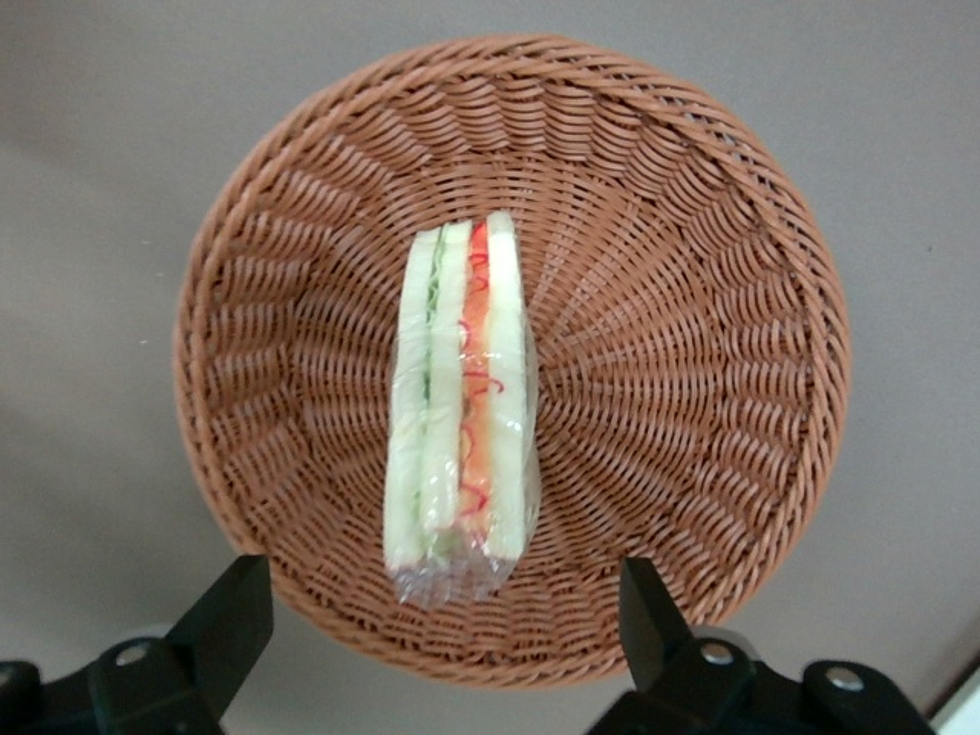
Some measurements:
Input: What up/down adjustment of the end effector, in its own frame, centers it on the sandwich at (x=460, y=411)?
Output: up by 3.1 centimeters
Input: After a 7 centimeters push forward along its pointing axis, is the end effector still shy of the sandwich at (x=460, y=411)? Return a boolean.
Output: false
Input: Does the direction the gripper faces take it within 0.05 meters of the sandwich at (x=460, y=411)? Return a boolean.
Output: true
